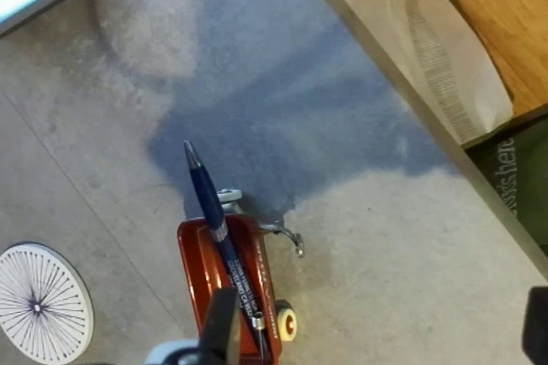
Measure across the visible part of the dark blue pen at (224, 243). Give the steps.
Actual size ≈ 13.9 cm
Endpoints: (186, 140), (268, 358)
Size in pixels = √((268 - 186)² + (358 - 140)²) = 233 px
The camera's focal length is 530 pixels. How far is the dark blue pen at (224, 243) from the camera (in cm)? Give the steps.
Distance = focal length × actual size / size in pixels = 530 × 13.9 / 233 = 31.6 cm
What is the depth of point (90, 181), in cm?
39.1
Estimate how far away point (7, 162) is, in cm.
41.8
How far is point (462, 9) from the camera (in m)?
0.956
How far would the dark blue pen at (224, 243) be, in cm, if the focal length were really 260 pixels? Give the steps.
Distance = focal length × actual size / size in pixels = 260 × 13.9 / 233 = 15.5 cm
